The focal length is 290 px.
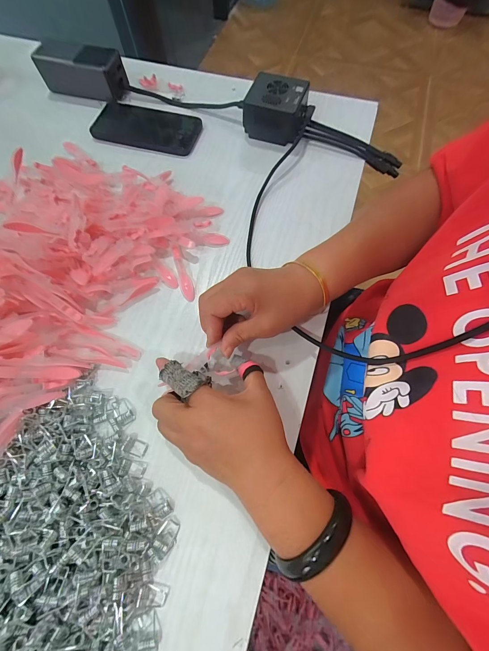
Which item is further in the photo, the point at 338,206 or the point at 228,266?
the point at 338,206

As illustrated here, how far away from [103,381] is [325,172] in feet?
1.306

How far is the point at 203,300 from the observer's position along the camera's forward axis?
0.896 ft

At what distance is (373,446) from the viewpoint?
216mm

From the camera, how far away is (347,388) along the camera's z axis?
1.005ft

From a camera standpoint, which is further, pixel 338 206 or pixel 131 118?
pixel 131 118

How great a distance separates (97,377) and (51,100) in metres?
0.497

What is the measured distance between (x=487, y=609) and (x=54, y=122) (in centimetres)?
70.5

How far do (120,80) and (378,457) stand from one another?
614 millimetres

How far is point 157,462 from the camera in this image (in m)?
0.275

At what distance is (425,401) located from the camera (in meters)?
0.200

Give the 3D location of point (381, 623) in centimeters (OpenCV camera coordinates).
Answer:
(8.8, 19.1, 18.6)

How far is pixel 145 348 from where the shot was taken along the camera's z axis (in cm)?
31.6

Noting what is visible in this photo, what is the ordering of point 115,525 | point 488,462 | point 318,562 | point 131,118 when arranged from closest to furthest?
point 488,462 → point 318,562 → point 115,525 → point 131,118

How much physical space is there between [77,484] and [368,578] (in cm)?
23.5

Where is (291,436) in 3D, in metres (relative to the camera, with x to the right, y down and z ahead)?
(0.045, 0.106, 0.277)

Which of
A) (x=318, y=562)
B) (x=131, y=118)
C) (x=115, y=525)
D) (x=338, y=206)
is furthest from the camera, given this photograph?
(x=131, y=118)

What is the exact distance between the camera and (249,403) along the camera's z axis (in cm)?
24.2

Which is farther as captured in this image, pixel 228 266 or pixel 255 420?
pixel 228 266

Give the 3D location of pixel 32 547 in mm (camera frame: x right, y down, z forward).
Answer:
(-162, 169, 221)

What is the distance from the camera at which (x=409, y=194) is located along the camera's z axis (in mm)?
296

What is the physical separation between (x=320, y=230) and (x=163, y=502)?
0.351 metres

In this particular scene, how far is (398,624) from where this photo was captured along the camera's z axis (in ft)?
0.609
